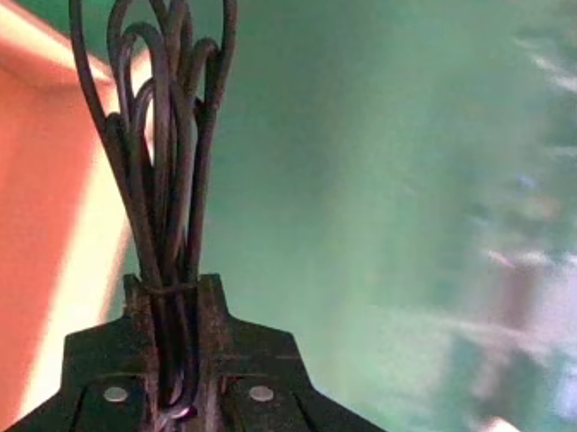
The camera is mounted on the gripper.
The camera sees the point at (265, 379) at a depth of 0.12 metres.
From the look of it, the point at (550, 67) is 3.46 metres from the camera.
Measured from the camera, the point at (445, 270) is 2.86 metres away.
The distance from the camera to the point at (366, 235) is 2.30 metres.
As for the point at (476, 311) and the point at (267, 218), the farther away is the point at (476, 311).
Looking through the camera, the point at (188, 270) is about 0.14 metres away.
